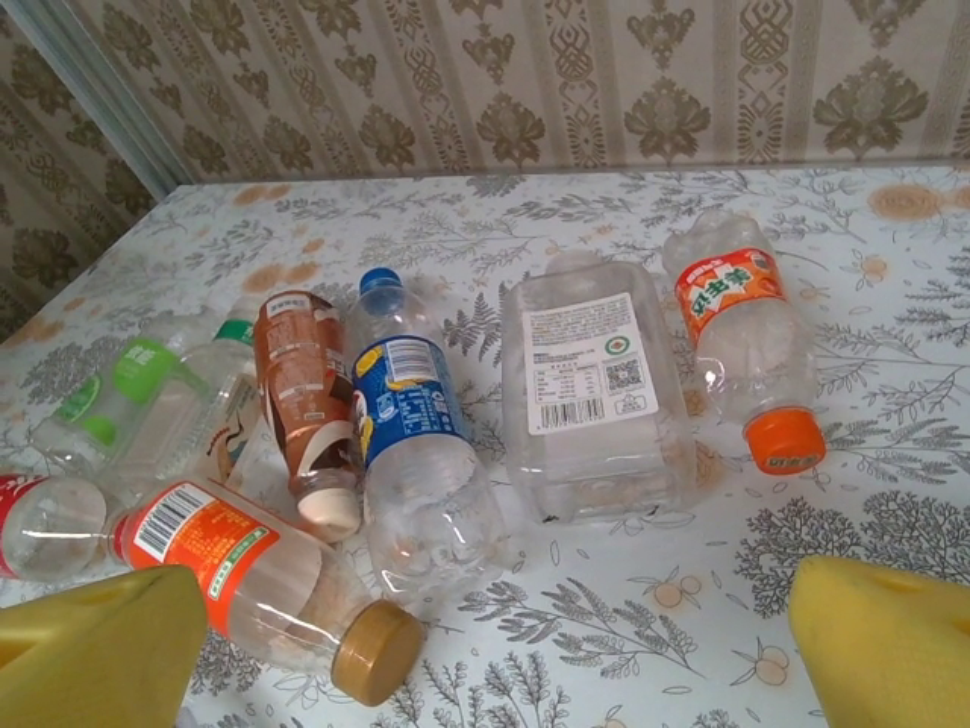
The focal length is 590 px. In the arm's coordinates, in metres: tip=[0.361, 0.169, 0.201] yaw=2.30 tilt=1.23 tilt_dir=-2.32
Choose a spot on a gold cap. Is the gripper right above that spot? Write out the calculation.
Gold cap: pixel (376, 654)
Spot straight below the gripper: below the picture
Offset right in the picture ≈ -0.089 m
Offset up in the picture ≈ 0.046 m
Picture right, in the arm's axes = (cos(yaw), sin(yaw)) = (cos(2.30), sin(2.30)) = (-0.666, 0.746)
Picture up, in the arm's axes = (-sin(yaw), cos(yaw)) = (-0.746, -0.666)
Move = offset right * picture right + offset up * picture up = -0.089 * (-0.666, 0.746) + 0.046 * (-0.746, -0.666) = (0.025, -0.097) m
New position = tip + move = (0.361, 0.169) + (0.025, -0.097) = (0.386, 0.072) m
Distance to move = sqrt(0.025^2 + (-0.097)^2) = 0.100 m
Lined up (within 0.02 m)? 0.100 >= 0.02, so no
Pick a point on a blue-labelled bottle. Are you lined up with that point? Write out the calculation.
Blue-labelled bottle: pixel (402, 440)
Spot straight below the gripper: below the picture
Offset right in the picture ≈ -0.076 m
Offset up in the picture ≈ 0.135 m
Picture right, in the arm's axes = (cos(yaw), sin(yaw)) = (cos(2.30), sin(2.30)) = (-0.666, 0.746)
Picture up, in the arm's axes = (-sin(yaw), cos(yaw)) = (-0.746, -0.666)
Move = offset right * picture right + offset up * picture up = -0.076 * (-0.666, 0.746) + 0.135 * (-0.746, -0.666) = (-0.050, -0.147) m
New position = tip + move = (0.361, 0.169) + (-0.050, -0.147) = (0.311, 0.022) m
Distance to move = sqrt((-0.050)^2 + (-0.147)^2) = 0.155 m
Lined up (within 0.02 m)? 0.155 >= 0.02, so no
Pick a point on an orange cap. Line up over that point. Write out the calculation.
Orange cap: pixel (785, 440)
Spot straight below the gripper: below the picture
Offset right in the picture ≈ 0.093 m
Offset up in the picture ≈ 0.114 m
Picture right, in the arm's axes = (cos(yaw), sin(yaw)) = (cos(2.30), sin(2.30)) = (-0.666, 0.746)
Picture up, in the arm's axes = (-sin(yaw), cos(yaw)) = (-0.746, -0.666)
Move = offset right * picture right + offset up * picture up = 0.093 * (-0.666, 0.746) + 0.114 * (-0.746, -0.666) = (-0.147, -0.007) m
New position = tip + move = (0.361, 0.169) + (-0.147, -0.007) = (0.214, 0.162) m
Distance to move = sqrt((-0.147)^2 + (-0.007)^2) = 0.147 m
Lined up to begin with (within 0.02 m)? 0.147 >= 0.02, so no
